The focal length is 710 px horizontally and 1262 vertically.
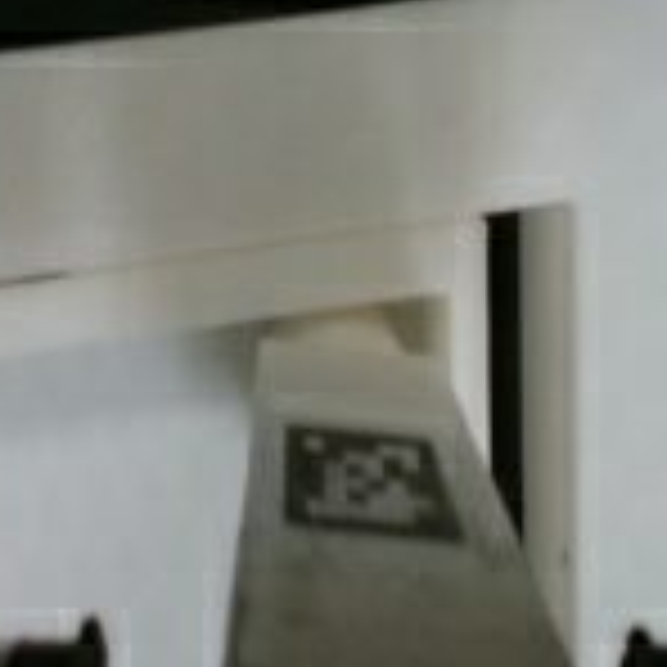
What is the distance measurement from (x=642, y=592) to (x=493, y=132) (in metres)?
0.053

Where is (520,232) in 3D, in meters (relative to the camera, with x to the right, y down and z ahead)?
(0.037, -0.011, 0.143)

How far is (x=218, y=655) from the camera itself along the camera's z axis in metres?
0.153

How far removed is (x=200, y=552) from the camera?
5.91 inches

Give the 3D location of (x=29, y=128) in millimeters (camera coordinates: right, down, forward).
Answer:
(-48, -18, 111)

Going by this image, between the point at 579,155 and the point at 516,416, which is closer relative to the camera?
the point at 579,155

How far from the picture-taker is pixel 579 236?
0.118m

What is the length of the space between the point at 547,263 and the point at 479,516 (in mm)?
56

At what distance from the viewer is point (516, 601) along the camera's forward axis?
0.238 ft

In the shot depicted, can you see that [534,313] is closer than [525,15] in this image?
No

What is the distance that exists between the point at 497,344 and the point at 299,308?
50 mm

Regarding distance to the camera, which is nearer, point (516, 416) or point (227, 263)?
point (227, 263)

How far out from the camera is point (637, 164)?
117 millimetres

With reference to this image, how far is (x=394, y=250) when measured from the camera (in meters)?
0.117

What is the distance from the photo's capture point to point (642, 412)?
0.122 metres

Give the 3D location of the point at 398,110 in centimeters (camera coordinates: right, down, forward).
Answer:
(1.0, -2.0, 11.4)

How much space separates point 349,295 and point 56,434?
0.067 m

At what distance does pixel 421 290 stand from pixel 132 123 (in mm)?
49

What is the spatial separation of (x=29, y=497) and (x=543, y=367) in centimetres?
10.4

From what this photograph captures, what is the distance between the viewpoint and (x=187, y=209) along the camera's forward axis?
0.114 metres

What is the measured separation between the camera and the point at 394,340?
0.125 m
